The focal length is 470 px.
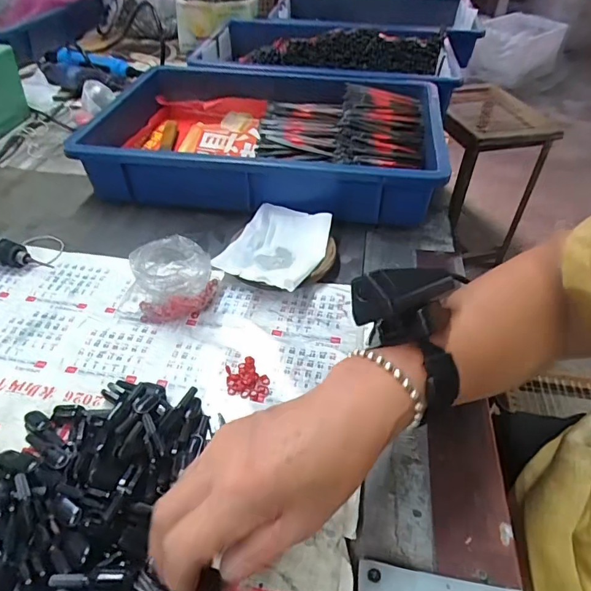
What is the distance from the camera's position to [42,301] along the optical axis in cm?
45.8

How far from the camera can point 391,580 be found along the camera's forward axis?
27.7 cm

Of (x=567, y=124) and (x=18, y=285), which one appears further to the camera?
(x=567, y=124)

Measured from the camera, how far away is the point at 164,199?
1.880 feet

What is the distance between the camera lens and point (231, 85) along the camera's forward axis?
734 millimetres

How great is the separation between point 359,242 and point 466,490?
0.28 meters

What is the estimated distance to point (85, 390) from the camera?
384 millimetres

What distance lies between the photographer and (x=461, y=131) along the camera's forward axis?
48.64 inches

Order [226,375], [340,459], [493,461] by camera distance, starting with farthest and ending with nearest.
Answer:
[226,375], [493,461], [340,459]

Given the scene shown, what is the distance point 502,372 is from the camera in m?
0.32

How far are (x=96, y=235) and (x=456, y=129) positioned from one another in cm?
101.7

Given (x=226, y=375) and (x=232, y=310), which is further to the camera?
(x=232, y=310)

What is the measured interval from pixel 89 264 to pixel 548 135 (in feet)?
3.65

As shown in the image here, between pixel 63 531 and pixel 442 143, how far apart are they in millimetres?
565

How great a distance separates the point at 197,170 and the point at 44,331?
229 millimetres

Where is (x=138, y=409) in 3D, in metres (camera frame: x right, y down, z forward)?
(-0.116, 0.084, 0.347)

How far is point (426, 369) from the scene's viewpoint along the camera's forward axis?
10.79 inches

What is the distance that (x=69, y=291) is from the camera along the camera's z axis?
1.546 ft

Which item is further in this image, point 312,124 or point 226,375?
point 312,124

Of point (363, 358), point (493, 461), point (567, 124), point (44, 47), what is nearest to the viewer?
point (363, 358)

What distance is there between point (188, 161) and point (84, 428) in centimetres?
29.8

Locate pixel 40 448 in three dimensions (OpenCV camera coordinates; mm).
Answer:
(-184, 110, 339)

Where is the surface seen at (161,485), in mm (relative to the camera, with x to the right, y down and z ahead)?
(-88, 124, 308)
